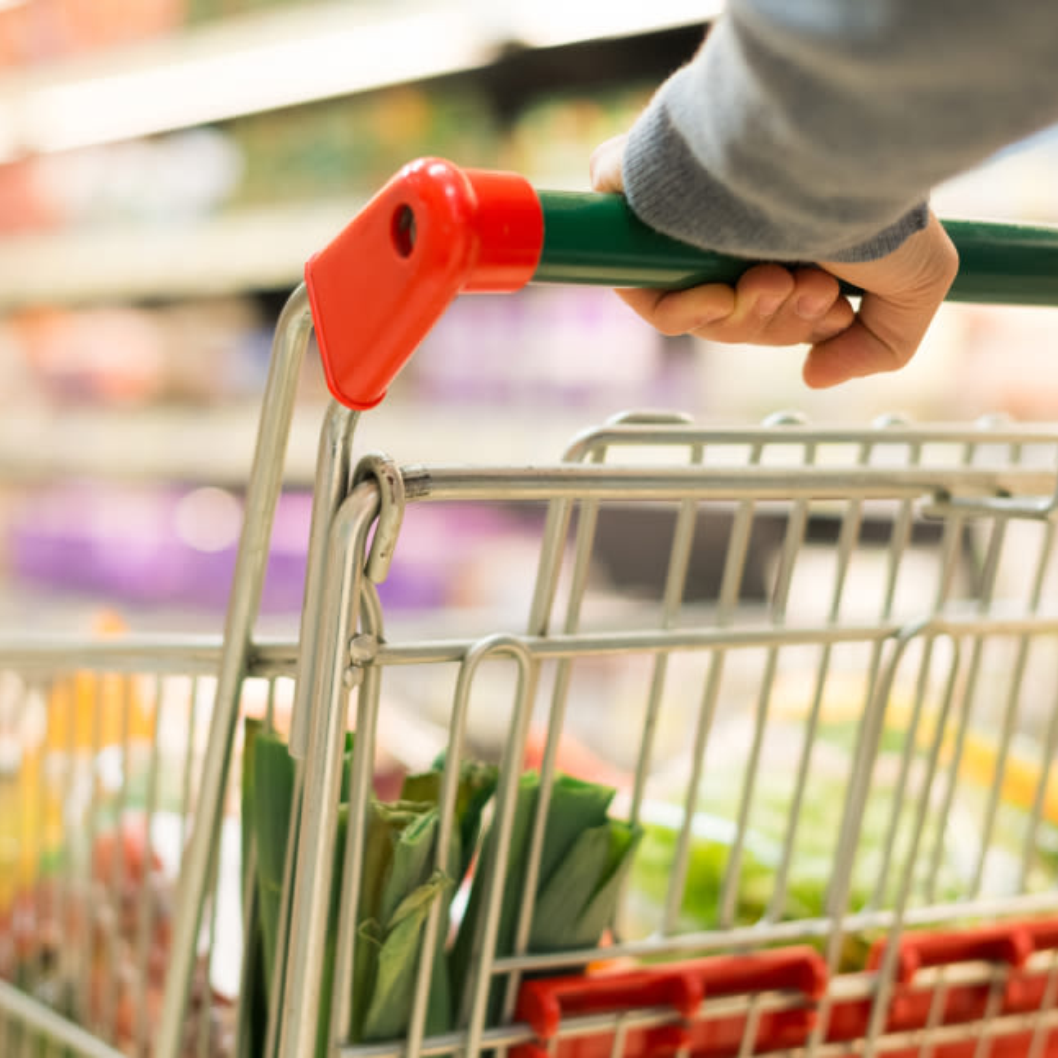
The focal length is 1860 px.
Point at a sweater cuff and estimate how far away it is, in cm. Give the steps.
Position in the image: (726, 213)
Edges: (624, 164), (885, 254)
Apparent size = √((885 - 624)² + (254 - 164)²) = 276 px
True size ≈ 9.5 cm
Depth = focal length · true size / apparent size = 1860 · 9.5 / 276 = 64.0 cm
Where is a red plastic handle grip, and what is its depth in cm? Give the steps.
Position in the image: (416, 267)
Edges: (323, 356), (518, 176)
Apparent size = √((518 - 323)² + (356 - 176)²) = 265 px
True size ≈ 9.2 cm
Depth = focal length · true size / apparent size = 1860 · 9.2 / 265 = 64.6 cm
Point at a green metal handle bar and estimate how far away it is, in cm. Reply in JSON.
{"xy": [621, 249], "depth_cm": 65.8}
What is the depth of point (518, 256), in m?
0.641
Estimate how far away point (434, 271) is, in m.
0.630
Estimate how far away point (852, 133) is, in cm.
57.9
